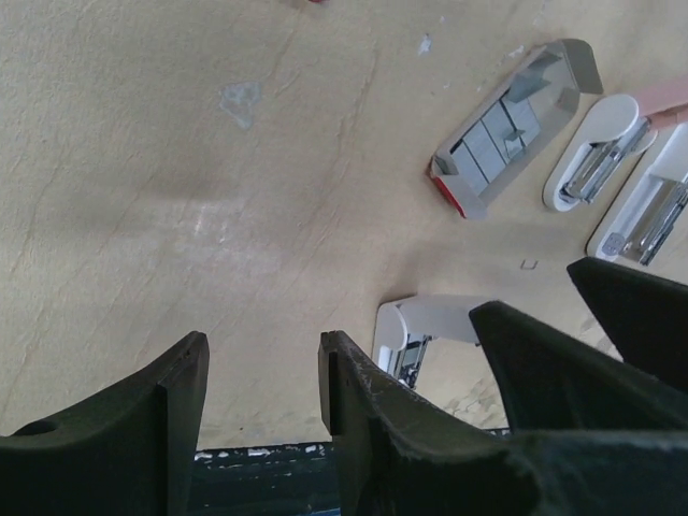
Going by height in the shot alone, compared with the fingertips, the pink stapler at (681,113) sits higher.
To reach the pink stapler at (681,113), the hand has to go right.
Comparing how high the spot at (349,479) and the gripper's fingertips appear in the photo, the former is lower.
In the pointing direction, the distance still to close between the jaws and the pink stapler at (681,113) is 12.9 centimeters.
